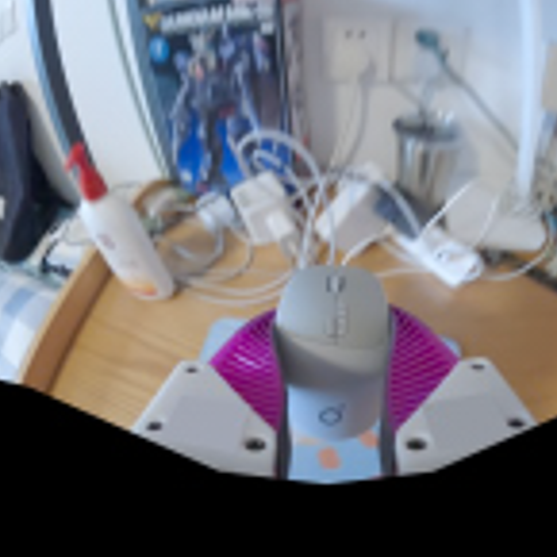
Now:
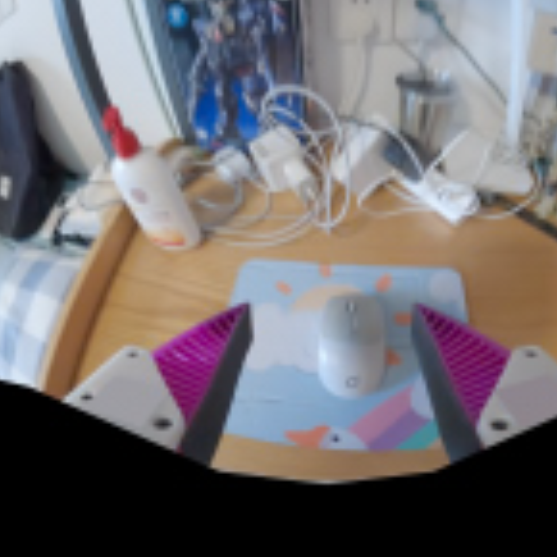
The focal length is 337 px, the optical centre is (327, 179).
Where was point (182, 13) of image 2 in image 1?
[163, 46]
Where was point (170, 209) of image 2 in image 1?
[138, 258]
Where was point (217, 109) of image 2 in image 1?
[201, 151]
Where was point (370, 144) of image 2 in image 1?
[359, 198]
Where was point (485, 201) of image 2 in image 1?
[491, 260]
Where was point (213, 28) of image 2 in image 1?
[194, 64]
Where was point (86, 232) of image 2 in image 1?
[70, 266]
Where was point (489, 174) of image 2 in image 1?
[497, 229]
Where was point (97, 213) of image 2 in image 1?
[81, 248]
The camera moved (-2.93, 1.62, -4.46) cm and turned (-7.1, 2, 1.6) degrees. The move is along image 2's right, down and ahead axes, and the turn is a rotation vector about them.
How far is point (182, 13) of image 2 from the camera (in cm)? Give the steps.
Same point in image 1: (163, 46)
Lens distortion: too large to triangulate
Depth: about 37.2 cm
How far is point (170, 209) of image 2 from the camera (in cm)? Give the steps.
Same point in image 1: (138, 258)
Lens distortion: too large to triangulate
Depth: about 35.5 cm
